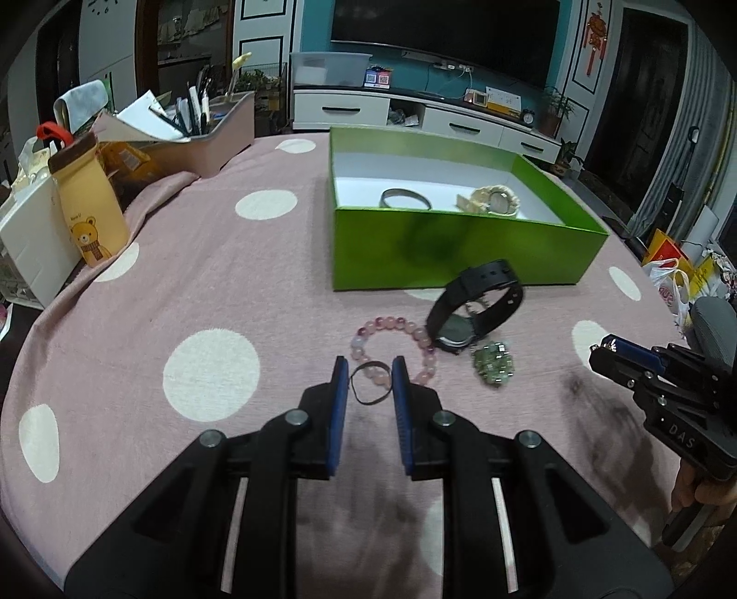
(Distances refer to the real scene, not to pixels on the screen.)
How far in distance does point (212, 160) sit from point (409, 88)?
76.43 inches

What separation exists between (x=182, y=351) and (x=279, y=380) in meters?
0.076

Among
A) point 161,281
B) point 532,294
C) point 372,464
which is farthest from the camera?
point 532,294

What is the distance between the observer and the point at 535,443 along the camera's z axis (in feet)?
0.202

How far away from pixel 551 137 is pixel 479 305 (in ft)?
8.198

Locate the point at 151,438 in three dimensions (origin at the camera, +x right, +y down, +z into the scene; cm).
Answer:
(-13.4, 9.1, 11.9)

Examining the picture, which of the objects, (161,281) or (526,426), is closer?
(526,426)

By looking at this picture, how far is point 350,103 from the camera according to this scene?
4.856ft

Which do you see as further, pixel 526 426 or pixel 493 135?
pixel 493 135

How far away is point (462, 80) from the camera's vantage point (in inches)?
62.53

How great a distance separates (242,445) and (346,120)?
1.880 m

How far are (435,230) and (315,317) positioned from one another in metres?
0.104

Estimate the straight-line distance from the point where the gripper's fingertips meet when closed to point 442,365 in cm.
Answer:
7.6

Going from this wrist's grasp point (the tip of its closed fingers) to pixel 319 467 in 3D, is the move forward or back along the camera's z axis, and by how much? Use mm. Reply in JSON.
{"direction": "back", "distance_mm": 67}

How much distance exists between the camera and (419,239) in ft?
0.623

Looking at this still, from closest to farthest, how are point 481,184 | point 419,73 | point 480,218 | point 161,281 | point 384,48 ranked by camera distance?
point 480,218, point 161,281, point 481,184, point 384,48, point 419,73

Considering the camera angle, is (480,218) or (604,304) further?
(604,304)

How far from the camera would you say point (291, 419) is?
0.248 feet

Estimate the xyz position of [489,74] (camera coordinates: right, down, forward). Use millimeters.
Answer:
(925, -1656, 1529)

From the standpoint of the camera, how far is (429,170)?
35.7 cm

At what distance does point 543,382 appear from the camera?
17.8 cm

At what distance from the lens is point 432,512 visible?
11.7 centimetres

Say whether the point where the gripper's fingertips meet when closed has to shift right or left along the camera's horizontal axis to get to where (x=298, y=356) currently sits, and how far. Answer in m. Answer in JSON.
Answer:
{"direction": "left", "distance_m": 0.045}

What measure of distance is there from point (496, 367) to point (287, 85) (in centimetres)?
189.3

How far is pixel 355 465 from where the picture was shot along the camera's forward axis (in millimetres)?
134

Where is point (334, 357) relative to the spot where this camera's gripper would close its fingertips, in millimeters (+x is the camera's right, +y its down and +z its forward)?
(-22, 8, 50)

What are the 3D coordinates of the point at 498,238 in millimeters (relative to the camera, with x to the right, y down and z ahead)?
(99, -40, 197)
